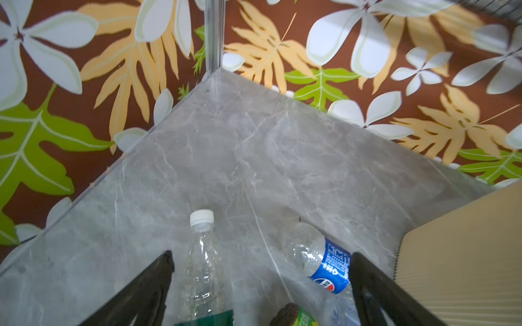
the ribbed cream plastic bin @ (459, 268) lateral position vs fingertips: Right by 0.24 m.
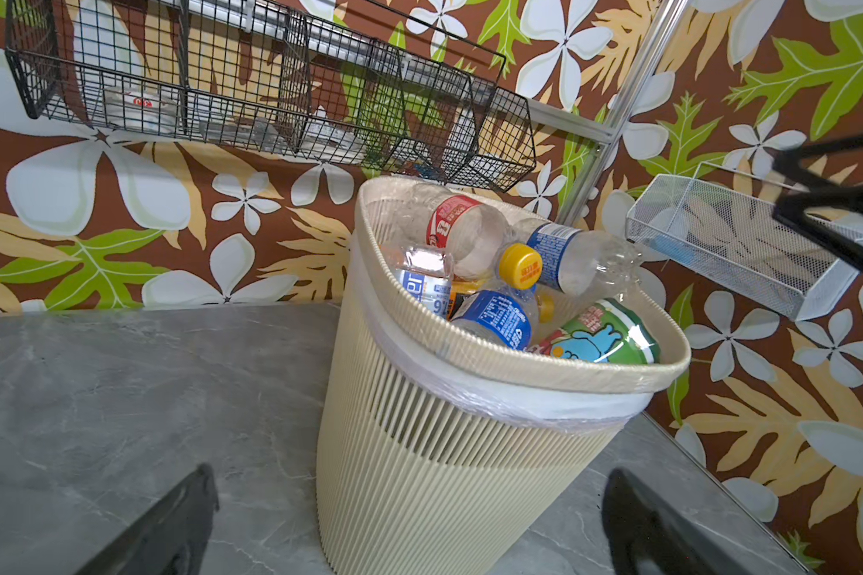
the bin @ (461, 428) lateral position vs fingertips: Right by 0.04 m.
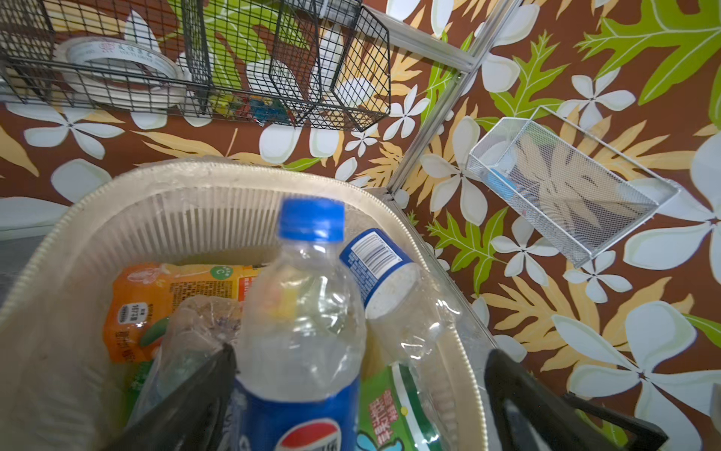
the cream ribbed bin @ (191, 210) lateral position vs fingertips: Left by 0.14 m.
